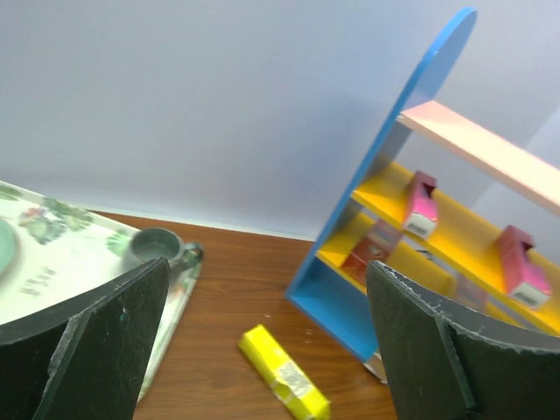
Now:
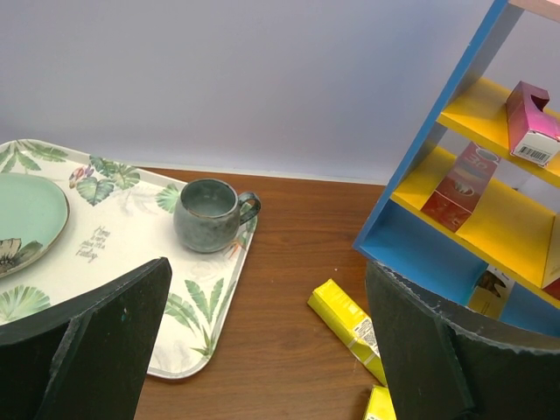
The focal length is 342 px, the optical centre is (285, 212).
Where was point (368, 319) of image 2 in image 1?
[291, 362]
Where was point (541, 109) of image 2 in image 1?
[429, 194]
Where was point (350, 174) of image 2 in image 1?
[288, 230]
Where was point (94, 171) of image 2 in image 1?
[46, 211]
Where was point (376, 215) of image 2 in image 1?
[304, 269]
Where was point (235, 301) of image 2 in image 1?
[173, 342]
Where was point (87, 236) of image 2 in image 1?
[31, 274]
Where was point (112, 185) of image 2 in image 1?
[63, 226]
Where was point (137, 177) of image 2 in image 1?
[89, 220]
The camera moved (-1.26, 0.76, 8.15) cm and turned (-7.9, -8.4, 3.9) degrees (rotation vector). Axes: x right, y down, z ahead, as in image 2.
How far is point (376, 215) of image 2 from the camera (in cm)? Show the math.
Match in image 1: (304, 269)
Lens distortion: small
Corrected for the turn = (304, 269) rotated by (7.9, 8.4, -3.9) degrees = (357, 219)
Parallax in x = 357 - 376 = -19 px
Pixels from centre = 357 - 285 = 72 px
Depth = (focal length * move right - pixels from centre * move ahead) / parallax = (342 * (-1.26) - 72 * 8.15) / (-19) = (-430.92 - 586.8) / (-19) = -1017.72 / (-19) = 53.6 cm
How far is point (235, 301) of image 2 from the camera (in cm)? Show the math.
Match in image 1: (173, 342)
Lens distortion: small
Corrected for the turn = (173, 342) rotated by (7.9, 8.4, -3.9) degrees = (237, 292)
Parallax in y = 292 - 301 = -9 px, too small to triangulate
Depth ≈ 48.2 cm
